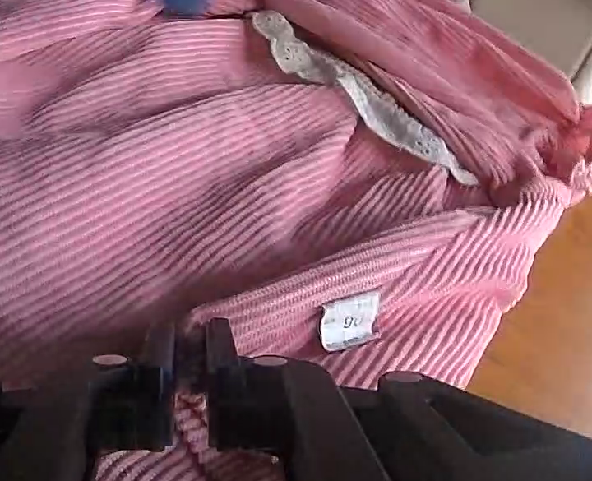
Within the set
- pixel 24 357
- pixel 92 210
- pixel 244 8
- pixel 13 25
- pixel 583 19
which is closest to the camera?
pixel 24 357

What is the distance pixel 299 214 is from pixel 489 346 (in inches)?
3.70

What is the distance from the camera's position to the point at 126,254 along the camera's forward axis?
18.6 centimetres

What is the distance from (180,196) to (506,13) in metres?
0.910

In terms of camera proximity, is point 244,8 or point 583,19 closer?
point 244,8

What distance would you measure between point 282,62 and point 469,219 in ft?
0.438

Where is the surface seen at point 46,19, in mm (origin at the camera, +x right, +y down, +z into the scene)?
(-106, -96, 238)

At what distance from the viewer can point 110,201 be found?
19.3 cm

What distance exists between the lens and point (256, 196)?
22.3 cm

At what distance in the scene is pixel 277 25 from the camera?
320mm

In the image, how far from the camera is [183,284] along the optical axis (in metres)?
0.188

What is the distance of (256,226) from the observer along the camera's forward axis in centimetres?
21.5

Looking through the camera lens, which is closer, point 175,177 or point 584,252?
point 175,177

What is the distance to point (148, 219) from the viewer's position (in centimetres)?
19.8

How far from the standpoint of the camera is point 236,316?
0.151 metres

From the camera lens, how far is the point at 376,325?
0.633 ft

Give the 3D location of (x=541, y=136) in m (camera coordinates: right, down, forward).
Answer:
(0.148, -0.058, 0.342)

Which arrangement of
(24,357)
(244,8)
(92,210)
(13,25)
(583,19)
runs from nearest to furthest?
(24,357) < (92,210) < (13,25) < (244,8) < (583,19)

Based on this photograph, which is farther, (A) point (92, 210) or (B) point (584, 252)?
(B) point (584, 252)

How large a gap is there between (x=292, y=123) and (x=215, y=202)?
6.8 cm

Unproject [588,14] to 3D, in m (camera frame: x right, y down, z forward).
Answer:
(0.500, -0.354, 0.886)

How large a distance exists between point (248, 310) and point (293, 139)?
4.90 inches
